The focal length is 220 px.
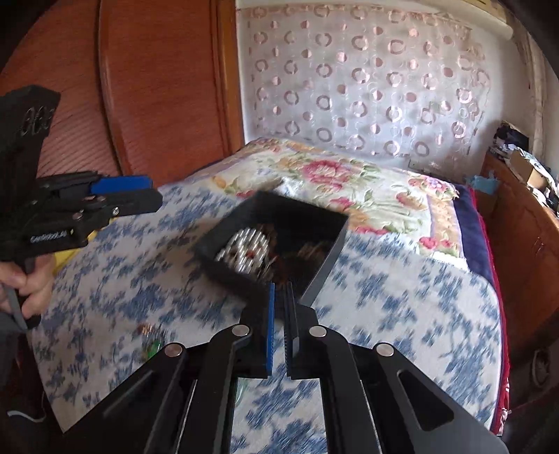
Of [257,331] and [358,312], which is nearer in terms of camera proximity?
[257,331]

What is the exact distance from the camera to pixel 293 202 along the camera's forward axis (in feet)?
0.876

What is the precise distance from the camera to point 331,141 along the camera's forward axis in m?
1.900

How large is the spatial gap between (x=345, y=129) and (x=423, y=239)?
1.471 m

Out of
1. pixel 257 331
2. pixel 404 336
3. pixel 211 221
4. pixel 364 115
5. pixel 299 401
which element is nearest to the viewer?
pixel 257 331

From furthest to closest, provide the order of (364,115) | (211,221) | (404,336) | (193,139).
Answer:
1. (364,115)
2. (193,139)
3. (211,221)
4. (404,336)

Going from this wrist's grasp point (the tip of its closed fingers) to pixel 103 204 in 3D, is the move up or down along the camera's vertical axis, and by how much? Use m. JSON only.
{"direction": "up", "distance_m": 0.057}

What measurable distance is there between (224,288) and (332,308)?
12.1 centimetres

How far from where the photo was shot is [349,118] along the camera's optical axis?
1.669 meters

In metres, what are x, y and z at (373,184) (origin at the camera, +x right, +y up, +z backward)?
(0.477, 0.254, -0.985)

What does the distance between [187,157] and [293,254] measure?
105.6 cm

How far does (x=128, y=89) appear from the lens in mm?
580

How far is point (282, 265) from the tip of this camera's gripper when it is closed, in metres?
0.116

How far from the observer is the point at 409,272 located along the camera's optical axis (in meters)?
0.236

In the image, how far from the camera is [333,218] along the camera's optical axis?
246mm

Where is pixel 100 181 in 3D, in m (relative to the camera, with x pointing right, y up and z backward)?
(-0.154, 0.047, -0.135)

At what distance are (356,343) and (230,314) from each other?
132 millimetres

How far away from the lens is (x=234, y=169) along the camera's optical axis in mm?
1038

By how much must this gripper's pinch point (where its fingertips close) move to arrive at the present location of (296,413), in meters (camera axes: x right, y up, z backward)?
(0.014, -0.113, -0.006)

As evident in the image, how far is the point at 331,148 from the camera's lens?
1939 millimetres

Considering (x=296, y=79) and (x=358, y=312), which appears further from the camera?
(x=296, y=79)

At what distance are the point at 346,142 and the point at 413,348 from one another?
2.004m

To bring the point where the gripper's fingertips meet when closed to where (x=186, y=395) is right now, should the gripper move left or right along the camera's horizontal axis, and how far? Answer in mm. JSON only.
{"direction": "left", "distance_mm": 34}

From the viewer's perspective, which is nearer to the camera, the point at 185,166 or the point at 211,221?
the point at 211,221

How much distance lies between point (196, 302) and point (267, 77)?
7.259 ft

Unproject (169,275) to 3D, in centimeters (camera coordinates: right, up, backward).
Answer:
(-14.3, -5.2, -25.4)

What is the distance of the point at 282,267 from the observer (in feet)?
0.797
